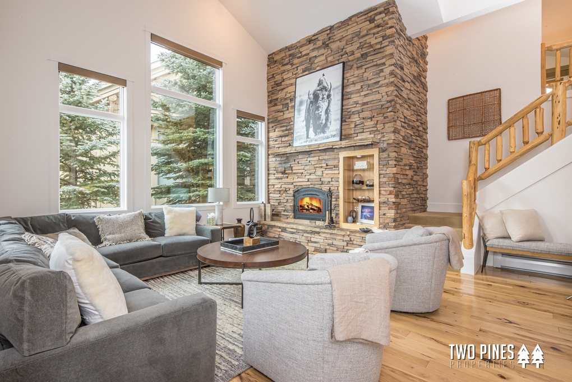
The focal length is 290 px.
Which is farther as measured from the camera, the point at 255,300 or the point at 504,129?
the point at 504,129

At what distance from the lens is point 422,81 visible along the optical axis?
5.83m

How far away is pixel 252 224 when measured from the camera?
3.77 metres

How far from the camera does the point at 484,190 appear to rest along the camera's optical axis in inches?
173

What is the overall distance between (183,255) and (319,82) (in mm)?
3991

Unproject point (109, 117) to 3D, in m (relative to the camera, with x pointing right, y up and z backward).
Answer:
(-2.53, 1.06, -4.20)

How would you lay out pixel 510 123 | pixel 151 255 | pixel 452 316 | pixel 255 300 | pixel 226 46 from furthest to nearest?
1. pixel 226 46
2. pixel 510 123
3. pixel 151 255
4. pixel 452 316
5. pixel 255 300

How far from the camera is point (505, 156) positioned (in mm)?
5148

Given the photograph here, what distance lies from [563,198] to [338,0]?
14.8 feet

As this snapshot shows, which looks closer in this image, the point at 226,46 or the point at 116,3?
the point at 116,3

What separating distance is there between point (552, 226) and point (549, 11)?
4.66 metres

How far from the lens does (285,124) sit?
6.30 meters

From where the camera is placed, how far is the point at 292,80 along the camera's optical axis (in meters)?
6.16

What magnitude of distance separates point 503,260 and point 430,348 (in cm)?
300

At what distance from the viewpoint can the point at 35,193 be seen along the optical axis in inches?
141

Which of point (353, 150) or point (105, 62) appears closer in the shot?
point (105, 62)

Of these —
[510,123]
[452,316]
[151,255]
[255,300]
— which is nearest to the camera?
[255,300]

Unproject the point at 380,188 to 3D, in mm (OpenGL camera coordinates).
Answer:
(1565, 42, -4855)

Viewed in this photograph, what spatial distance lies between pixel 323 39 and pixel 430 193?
3.73 metres

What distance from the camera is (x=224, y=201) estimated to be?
519 cm

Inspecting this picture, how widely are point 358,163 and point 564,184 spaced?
2828 mm

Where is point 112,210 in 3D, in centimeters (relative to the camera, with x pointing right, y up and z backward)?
(-248, -28, -421)

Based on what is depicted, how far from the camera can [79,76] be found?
3951mm
